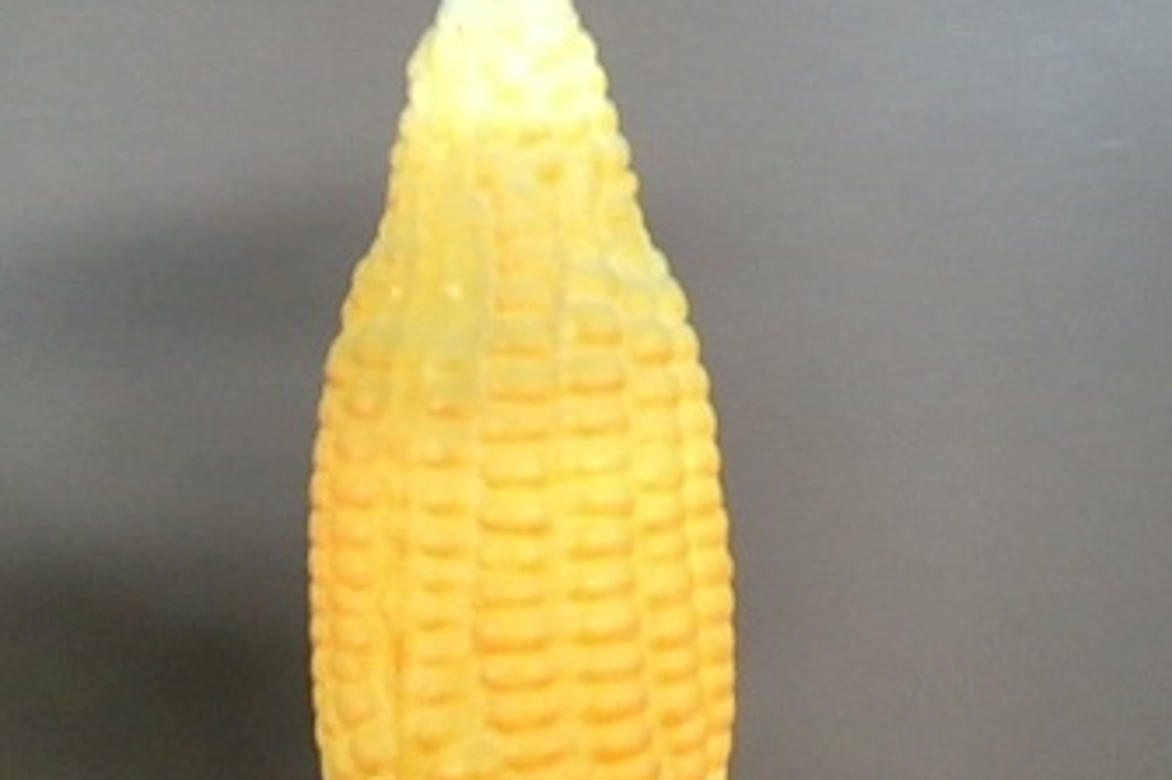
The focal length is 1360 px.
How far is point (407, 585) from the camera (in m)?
0.114
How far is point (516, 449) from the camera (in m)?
0.113
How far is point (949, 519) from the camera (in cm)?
33.8
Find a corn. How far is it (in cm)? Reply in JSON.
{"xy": [519, 498], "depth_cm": 11.3}
